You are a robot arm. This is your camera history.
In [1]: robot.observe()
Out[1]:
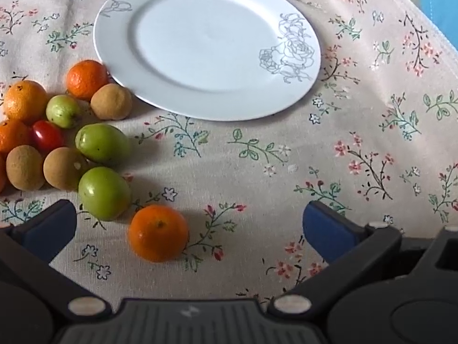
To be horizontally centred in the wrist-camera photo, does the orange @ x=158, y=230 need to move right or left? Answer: right
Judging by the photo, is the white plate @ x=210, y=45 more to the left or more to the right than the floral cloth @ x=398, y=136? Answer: left
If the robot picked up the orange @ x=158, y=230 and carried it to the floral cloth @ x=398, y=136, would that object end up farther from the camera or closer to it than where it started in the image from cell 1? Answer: farther
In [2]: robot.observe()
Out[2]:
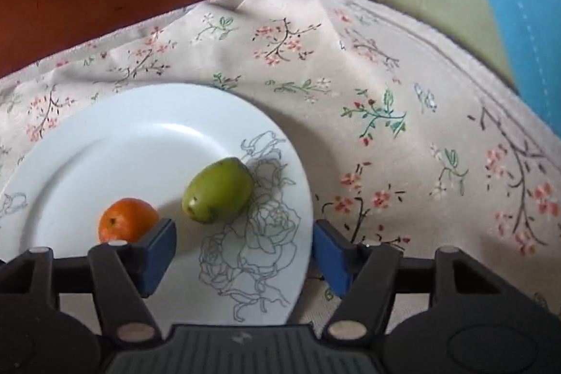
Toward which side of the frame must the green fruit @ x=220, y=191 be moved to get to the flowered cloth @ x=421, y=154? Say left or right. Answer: right
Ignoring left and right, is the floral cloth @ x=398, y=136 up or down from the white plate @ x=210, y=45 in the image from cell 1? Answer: down
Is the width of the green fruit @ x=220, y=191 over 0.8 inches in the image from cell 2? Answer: yes
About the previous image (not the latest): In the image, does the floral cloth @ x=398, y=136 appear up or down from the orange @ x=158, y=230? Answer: up
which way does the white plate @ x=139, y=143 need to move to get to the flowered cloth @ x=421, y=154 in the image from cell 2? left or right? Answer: right
